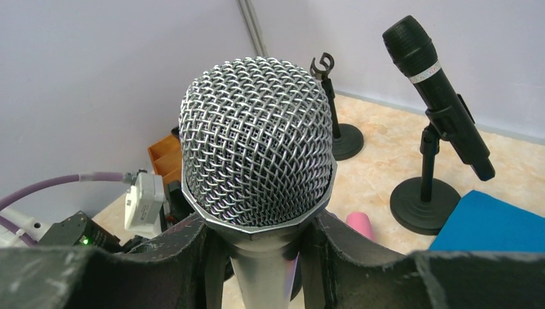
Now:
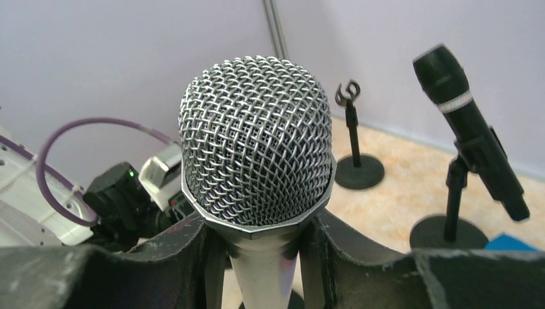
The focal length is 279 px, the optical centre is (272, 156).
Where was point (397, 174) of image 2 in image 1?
[376, 140]
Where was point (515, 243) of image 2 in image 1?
[484, 197]
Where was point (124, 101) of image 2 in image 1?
[92, 92]
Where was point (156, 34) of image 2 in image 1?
[115, 16]
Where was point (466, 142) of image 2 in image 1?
[437, 111]
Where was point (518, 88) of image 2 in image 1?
[485, 48]
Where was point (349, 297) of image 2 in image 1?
on the gripper
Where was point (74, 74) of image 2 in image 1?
[32, 68]
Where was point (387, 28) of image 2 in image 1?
out of view
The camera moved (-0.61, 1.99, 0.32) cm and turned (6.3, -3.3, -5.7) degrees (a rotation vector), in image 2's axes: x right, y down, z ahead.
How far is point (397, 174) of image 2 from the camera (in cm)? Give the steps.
Same point in image 1: (376, 140)
Lens distortion: small
Corrected for the turn = (376, 140) rotated by (-6.3, 3.3, 5.7) degrees = (394, 182)
Disparity in y = 182 − 174 = 8 px, too small to triangulate
Depth by eye ≈ 60.3 cm
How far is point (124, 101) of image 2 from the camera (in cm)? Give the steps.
Same point in image 1: (92, 92)
Lens distortion: small
Corrected for the turn = (92, 92) rotated by (-6.3, 3.3, 5.7) degrees = (123, 109)
Disparity in y = 109 − 101 = 8 px, too small to triangulate
Depth by eye ≈ 70.6 cm
